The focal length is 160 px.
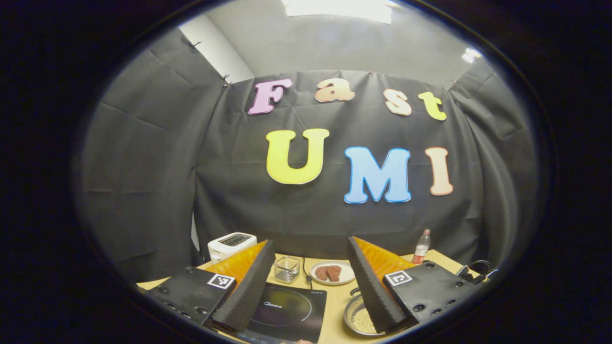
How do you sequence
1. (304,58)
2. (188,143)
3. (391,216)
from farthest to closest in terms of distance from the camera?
(304,58) → (188,143) → (391,216)

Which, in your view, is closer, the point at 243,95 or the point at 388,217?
the point at 388,217

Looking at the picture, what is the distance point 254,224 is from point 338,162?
607 millimetres

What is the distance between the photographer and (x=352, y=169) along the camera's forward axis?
768 mm

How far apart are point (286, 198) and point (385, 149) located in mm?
618

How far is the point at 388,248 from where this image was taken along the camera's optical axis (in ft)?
2.121

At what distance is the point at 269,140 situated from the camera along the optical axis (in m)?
0.846

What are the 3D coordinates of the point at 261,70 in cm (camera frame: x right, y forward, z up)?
(-87.9, 227.7, 230.3)

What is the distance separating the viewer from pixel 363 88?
860 mm

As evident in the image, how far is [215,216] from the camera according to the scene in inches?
32.26

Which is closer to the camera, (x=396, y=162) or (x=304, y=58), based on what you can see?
(x=396, y=162)

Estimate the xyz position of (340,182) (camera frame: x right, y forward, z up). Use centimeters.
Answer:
(17.5, 76.6, -5.2)

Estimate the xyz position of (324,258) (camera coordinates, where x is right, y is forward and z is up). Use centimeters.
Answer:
(10.0, 70.9, -51.9)

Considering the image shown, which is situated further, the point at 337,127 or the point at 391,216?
the point at 337,127

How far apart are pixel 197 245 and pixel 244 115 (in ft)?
3.622

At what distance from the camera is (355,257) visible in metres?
0.110

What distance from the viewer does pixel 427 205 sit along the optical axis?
0.648m

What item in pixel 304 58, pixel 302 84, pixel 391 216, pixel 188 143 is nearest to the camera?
pixel 391 216

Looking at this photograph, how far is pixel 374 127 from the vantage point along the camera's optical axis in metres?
0.788

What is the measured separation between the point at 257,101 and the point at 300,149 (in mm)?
581

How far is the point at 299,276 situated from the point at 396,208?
0.607 m

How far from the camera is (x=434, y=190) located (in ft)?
2.126

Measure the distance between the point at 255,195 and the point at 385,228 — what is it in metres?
0.736
